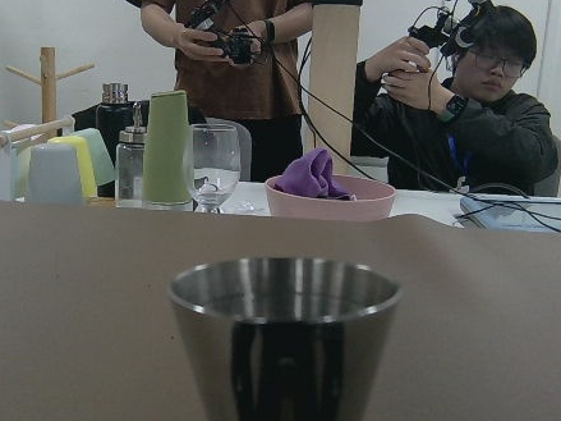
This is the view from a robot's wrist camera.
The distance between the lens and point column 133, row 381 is 13.2 inches.
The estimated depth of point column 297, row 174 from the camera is 34.4 inches.
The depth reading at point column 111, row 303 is 17.0 inches.
